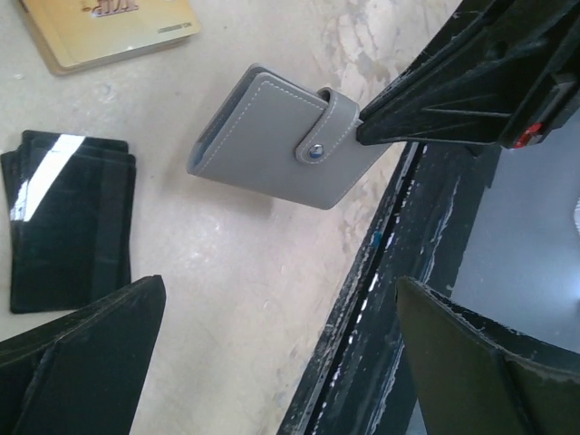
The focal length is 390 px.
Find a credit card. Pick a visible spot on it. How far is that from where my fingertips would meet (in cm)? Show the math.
Where the fingertips would meet: pixel (277, 285), depth ~ 14.8 cm
Credit card: pixel (112, 27), depth ~ 23.3 cm
Ahead = object depth - fingertip depth = 23.3 - 14.8 = 8.5 cm
Right of the fingertips ~ -10.4 cm
Down from the fingertips ~ -14.1 cm
Distance = sqrt(ahead**2 + right**2 + down**2) = sqrt(8.5**2 + (-10.4)**2 + (-14.1)**2) = 19.5 cm
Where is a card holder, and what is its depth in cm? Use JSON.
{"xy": [280, 140], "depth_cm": 20.8}
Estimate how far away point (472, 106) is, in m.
0.206
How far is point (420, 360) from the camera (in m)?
0.119
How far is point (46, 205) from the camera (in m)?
0.210
